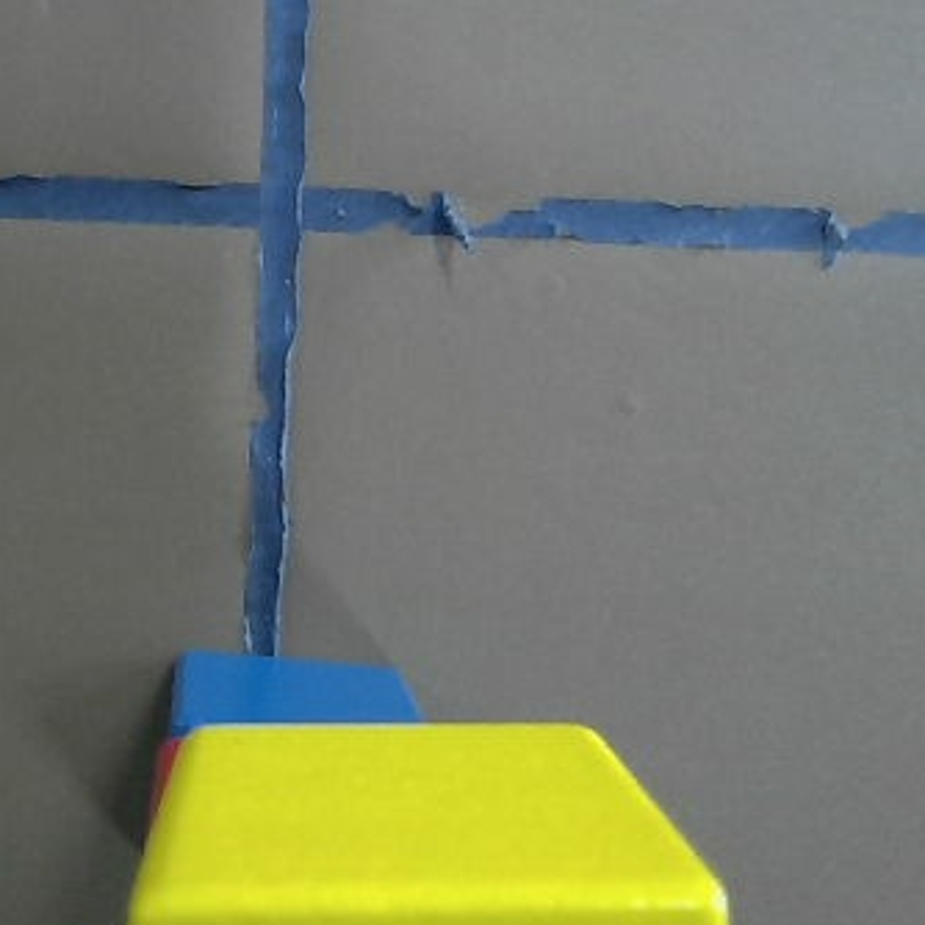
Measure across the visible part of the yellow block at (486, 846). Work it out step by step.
True size: about 5.1 cm
Opposite edges: (148, 846), (688, 846)
Size in the image = 688 - 148 = 540 px
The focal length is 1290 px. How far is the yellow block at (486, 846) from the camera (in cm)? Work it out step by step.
Depth = focal length * true size / size in the image = 1290 * 5.1 / 540 = 12.2 cm
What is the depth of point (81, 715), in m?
0.284
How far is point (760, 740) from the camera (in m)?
0.293
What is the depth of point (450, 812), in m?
0.129
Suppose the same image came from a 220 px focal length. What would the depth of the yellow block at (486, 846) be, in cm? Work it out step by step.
Depth = focal length * true size / size in the image = 220 * 5.1 / 540 = 2.1 cm
